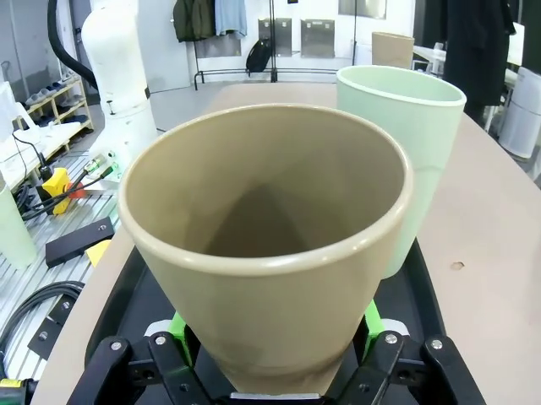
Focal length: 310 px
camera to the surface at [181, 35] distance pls It's roughly 298.8 cm from the lens.
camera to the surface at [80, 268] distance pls It's roughly 45.0 cm from the lens.
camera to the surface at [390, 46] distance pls It's roughly 48.2 cm from the lens.
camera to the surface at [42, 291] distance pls It's roughly 39.0 cm from the lens.
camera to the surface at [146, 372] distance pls It's roughly 9.0 cm from the lens.
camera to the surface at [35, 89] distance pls It's roughly 265.9 cm from the lens.
